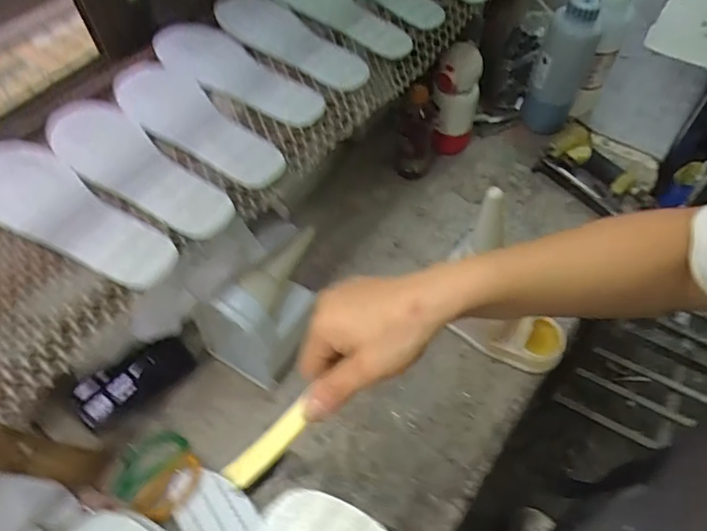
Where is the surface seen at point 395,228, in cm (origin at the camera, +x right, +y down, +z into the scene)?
(7.2, -6.1, 85.8)

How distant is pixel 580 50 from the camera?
835 millimetres

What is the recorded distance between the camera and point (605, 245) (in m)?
0.361

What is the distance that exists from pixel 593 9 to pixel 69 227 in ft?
2.521

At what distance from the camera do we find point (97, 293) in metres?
0.463

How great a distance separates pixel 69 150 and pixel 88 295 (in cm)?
17.0

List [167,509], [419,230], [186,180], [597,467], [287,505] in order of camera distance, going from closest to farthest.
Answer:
[287,505]
[186,180]
[167,509]
[419,230]
[597,467]

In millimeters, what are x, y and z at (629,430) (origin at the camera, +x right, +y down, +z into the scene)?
(700, 418, 1228)

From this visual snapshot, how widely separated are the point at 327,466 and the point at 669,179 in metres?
0.845

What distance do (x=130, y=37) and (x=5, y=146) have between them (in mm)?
241

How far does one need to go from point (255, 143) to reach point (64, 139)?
0.187m

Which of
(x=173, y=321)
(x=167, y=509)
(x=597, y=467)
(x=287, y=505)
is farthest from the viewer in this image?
(x=597, y=467)

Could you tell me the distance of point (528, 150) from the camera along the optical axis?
934 mm

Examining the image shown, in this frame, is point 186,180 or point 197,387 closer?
point 186,180

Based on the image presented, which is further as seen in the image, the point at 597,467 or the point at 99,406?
the point at 597,467

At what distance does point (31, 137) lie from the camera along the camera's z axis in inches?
22.26

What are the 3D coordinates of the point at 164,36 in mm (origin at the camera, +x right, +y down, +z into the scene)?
(-216, -265, 632)

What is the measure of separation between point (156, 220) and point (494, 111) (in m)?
0.714

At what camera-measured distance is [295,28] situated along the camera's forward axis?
645 millimetres

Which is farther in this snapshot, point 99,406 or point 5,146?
point 99,406

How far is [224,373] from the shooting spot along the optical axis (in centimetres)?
76.3

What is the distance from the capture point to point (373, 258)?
0.844 metres

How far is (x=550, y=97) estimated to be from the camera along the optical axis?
3.027 feet
